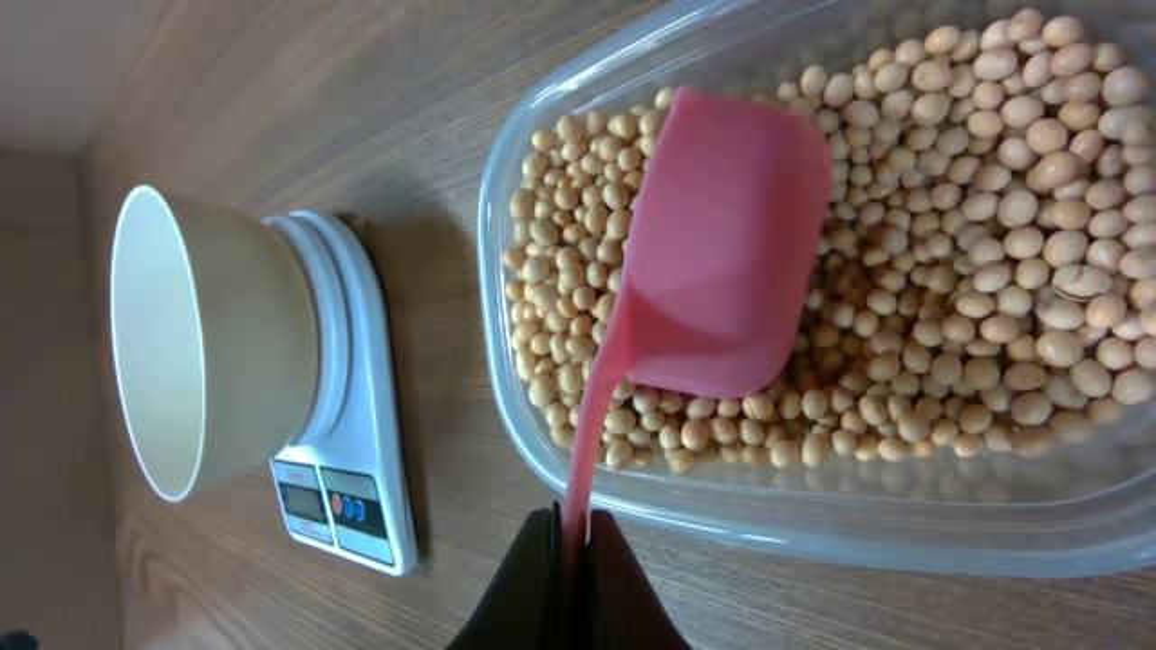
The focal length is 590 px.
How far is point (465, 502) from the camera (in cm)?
30.6
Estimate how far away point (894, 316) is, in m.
0.132
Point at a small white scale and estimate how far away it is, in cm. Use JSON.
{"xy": [338, 472], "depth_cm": 35.0}
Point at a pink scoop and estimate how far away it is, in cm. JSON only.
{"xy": [736, 188], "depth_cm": 11.0}
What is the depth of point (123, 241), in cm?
33.9
